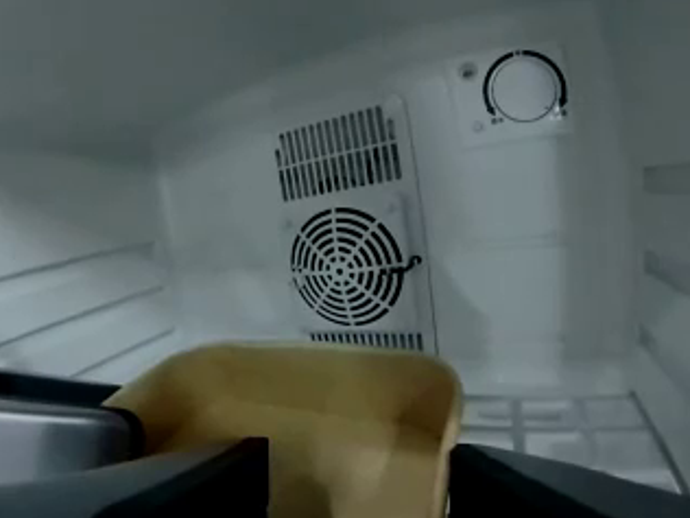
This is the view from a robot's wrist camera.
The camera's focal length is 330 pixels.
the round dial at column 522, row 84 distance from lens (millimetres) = 152
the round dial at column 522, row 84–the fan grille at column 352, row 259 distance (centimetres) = 14
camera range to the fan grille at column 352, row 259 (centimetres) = 21
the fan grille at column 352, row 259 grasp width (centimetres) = 8
